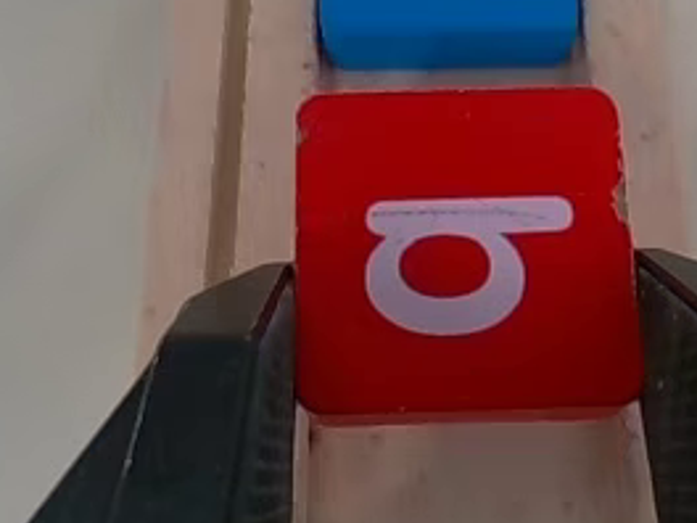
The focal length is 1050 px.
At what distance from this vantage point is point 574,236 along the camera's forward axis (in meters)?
0.096

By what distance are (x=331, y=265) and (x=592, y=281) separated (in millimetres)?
24

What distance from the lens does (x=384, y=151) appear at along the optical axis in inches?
4.01

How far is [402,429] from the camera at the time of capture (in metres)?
0.113

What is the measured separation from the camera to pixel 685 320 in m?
0.081

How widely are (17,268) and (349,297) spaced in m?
0.054

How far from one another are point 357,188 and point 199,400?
0.117 feet

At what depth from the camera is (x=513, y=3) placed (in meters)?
0.116

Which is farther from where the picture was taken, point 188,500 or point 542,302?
point 542,302

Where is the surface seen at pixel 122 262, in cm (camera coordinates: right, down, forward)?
(-2.8, 0.0, 13.1)

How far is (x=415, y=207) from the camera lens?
3.90 inches

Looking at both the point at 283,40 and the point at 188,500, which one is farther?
the point at 283,40

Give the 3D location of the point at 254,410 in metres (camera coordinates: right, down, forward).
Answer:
(-0.006, 0.010, 0.071)

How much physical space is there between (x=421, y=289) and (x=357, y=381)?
1.0 cm

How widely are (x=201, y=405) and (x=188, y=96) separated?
2.46 inches

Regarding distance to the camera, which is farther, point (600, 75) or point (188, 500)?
point (600, 75)

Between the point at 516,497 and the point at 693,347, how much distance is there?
0.121 ft

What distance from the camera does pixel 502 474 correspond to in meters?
0.110

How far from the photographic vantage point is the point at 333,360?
0.315 ft

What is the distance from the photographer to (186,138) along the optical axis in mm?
123

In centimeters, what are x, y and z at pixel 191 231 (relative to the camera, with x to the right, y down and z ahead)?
(-1.8, -0.4, 11.9)
